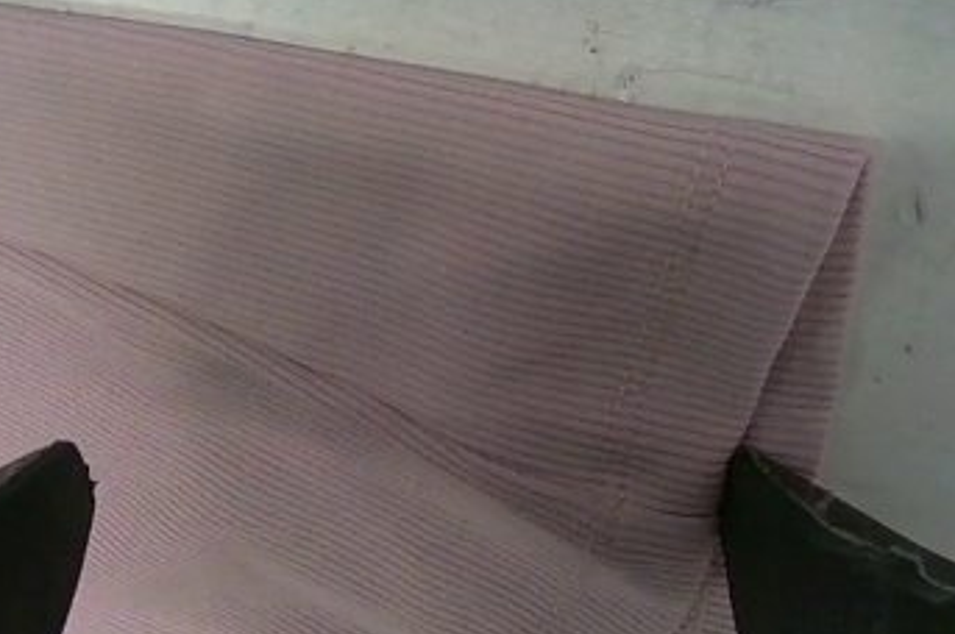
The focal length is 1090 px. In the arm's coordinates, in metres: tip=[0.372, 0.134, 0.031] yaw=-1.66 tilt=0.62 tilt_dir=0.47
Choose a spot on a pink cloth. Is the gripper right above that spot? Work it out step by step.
Pink cloth: at (405, 348)
Going straight down, the gripper lands at: (444, 431)
Gap right in the picture ≈ -0.006 m
Gap up in the picture ≈ 0.013 m
Picture right, in the arm's axes = (cos(yaw), sin(yaw)) = (cos(-1.66), sin(-1.66)) = (-0.089, -0.996)
Picture up, in the arm's axes = (-sin(yaw), cos(yaw)) = (0.996, -0.089)
Move = gap right × picture right + gap up × picture up = -0.006 × (-0.089, -0.996) + 0.013 × (0.996, -0.089) = (0.013, 0.005) m
New position = tip + move = (0.372, 0.134) + (0.013, 0.005) = (0.385, 0.139) m
Distance to move = √(0.013² + 0.005²) = 0.014 m
Lined up (within 0.02 m)? 0.014 < 0.02, so yes
